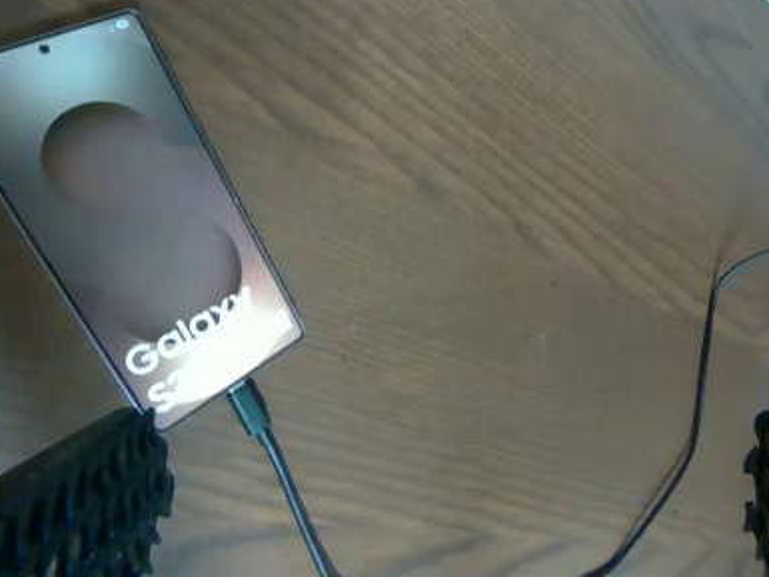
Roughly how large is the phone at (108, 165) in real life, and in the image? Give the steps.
Actual span ~ 15.7 cm
Opposite edges: (28, 41), (243, 375)
Span in pixels = sqrt((243 - 28)**2 + (375 - 41)**2) = 397 px
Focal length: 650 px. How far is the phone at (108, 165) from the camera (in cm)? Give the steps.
Depth = focal length * actual span / span in pixels = 650 * 15.7 / 397 = 25.7 cm
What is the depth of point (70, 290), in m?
0.247
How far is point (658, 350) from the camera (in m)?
0.522
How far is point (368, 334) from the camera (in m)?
0.345
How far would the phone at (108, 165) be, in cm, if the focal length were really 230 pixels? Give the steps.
Depth = focal length * actual span / span in pixels = 230 * 15.7 / 397 = 9.1 cm
